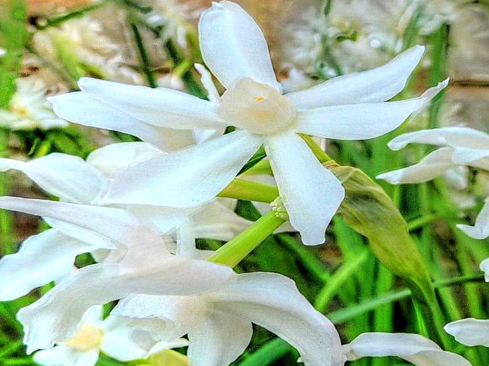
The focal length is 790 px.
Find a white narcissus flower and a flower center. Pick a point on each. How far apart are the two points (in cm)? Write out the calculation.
White narcissus flower: pixel (254, 122), depth: about 7.8 cm
Flower center: pixel (256, 108), depth: about 7.7 cm
Gap across the image: about 0.1 cm
Depth gap = 7.8 - 7.7 = 0.1 cm
Distance = sqrt(gap across the image^2 + depth gap^2) = sqrt(0.1^2 + 0.1^2) = 0.1 cm
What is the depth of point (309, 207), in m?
0.07
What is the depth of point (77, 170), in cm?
8.9
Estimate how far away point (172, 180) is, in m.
0.07
